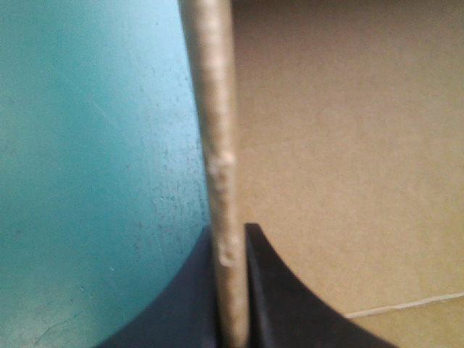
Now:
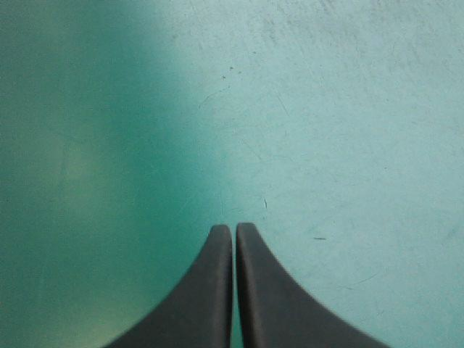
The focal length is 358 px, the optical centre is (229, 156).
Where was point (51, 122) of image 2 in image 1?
out of view
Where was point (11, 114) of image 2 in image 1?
out of view
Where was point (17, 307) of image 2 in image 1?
out of view
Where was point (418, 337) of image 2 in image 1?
out of view
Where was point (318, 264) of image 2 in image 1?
out of view
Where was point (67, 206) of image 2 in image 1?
out of view
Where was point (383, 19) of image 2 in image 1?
hidden
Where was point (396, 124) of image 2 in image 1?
out of view
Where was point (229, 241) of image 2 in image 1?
on the gripper
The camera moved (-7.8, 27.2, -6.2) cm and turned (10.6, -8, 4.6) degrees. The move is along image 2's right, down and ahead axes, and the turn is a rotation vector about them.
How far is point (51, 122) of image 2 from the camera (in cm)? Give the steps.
In image 1: out of view, so can't triangulate
Depth ≈ 34.5 cm
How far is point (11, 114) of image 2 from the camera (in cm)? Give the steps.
In image 1: out of view, so can't triangulate
Depth ≈ 35.4 cm
